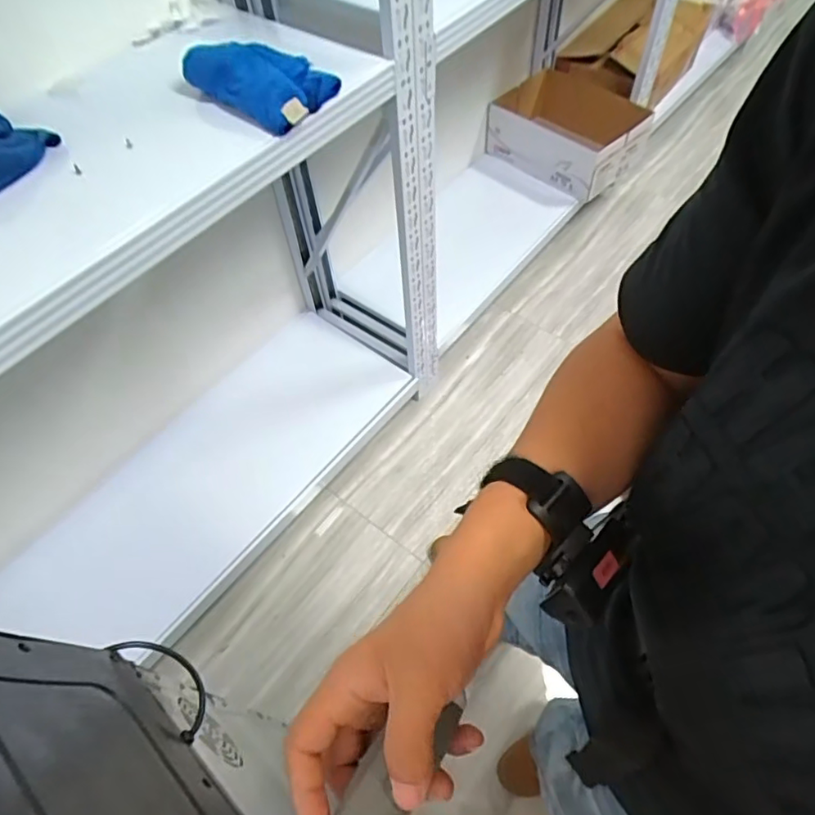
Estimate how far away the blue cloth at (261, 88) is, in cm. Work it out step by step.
Edges: (194, 46), (316, 112)
Real size ≈ 19.1 cm
Size in pixels = √((316 - 194)² + (112 - 46)²) = 139 px
Focal length ≈ 560 px
Distance from the camera = focal length × real size / size in pixels = 560 × 19.1 / 139 = 76.9 cm
